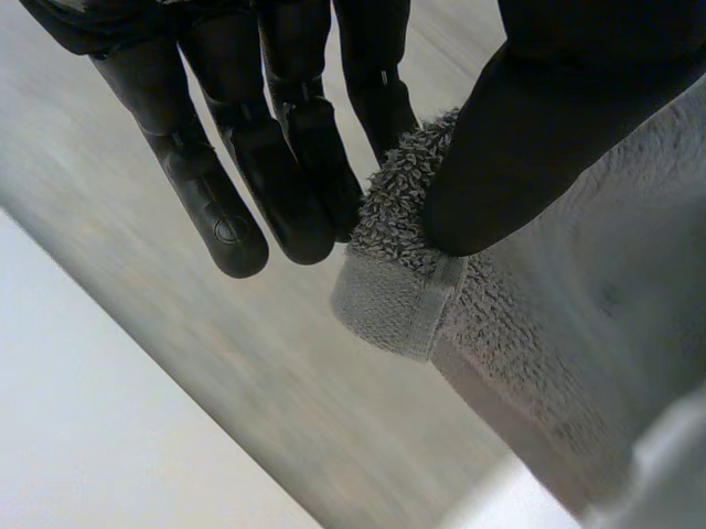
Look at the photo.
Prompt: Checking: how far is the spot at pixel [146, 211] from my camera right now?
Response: Roughly 59.5 cm

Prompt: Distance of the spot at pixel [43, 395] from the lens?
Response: Roughly 52.2 cm

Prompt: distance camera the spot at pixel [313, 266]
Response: Roughly 57.1 cm

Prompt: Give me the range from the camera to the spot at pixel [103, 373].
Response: Roughly 54.7 cm

